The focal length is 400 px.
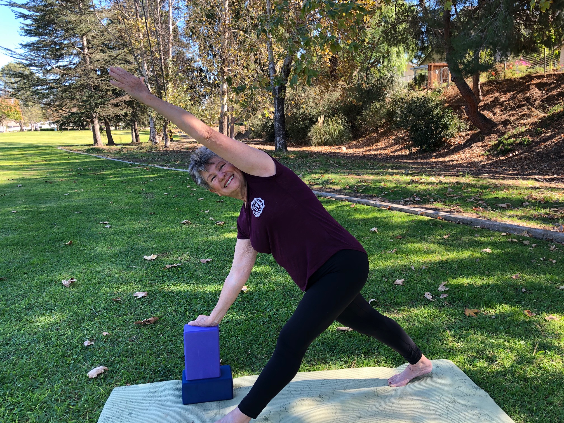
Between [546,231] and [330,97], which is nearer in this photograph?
[546,231]

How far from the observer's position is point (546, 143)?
1226cm

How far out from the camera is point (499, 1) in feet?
36.9

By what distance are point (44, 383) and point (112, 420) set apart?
0.70 m

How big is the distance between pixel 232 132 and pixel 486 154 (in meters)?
15.2

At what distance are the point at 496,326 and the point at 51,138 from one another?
165 ft

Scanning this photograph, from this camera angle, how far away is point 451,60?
13.2 meters

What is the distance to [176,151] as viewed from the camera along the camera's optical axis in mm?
20766

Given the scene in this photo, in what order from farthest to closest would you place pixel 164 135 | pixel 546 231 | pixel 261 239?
pixel 164 135 → pixel 546 231 → pixel 261 239

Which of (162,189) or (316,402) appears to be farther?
(162,189)

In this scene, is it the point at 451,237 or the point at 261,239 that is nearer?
the point at 261,239

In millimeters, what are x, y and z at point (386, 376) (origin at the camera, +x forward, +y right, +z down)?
(2873, 745, 1183)

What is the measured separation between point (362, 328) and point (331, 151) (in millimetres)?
17977

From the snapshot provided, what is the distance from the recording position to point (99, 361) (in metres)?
3.08

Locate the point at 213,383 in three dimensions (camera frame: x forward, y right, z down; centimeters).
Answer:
(268, -46, 115)

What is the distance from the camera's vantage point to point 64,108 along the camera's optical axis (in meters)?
27.4

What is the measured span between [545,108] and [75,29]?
27270mm

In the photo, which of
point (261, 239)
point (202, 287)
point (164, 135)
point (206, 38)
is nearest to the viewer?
point (261, 239)

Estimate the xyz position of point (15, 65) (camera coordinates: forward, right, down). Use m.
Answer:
(41.47, -27.52, -15.08)

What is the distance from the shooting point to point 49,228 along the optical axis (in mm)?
6730

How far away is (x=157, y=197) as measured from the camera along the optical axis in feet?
30.1

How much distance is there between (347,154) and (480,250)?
44.4ft

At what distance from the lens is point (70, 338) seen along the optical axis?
3369mm
